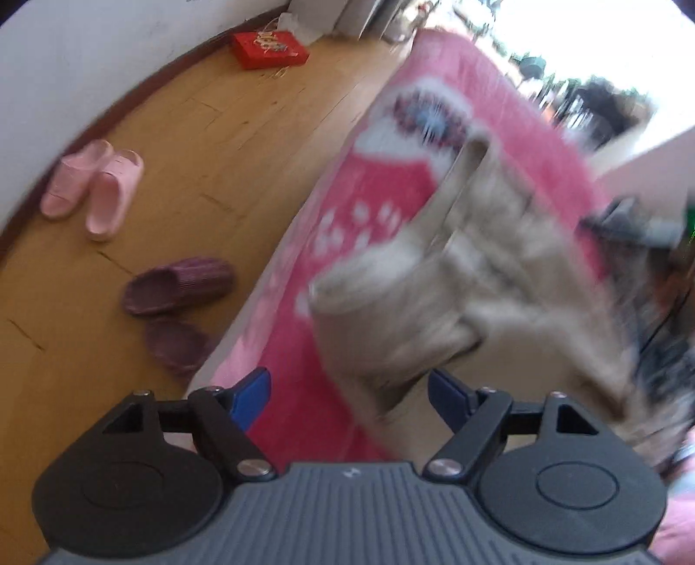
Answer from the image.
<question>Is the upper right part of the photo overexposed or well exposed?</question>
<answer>Overexposed, very bright</answer>
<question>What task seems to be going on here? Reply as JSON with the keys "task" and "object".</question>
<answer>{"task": "handling or tidying a garment on a bed, probably", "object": "beige cloth item"}</answer>
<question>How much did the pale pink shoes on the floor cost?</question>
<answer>Can't tell from the photo</answer>
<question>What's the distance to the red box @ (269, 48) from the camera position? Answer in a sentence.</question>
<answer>The red box @ (269, 48) has a depth from the camera of 35.3 in.</answer>
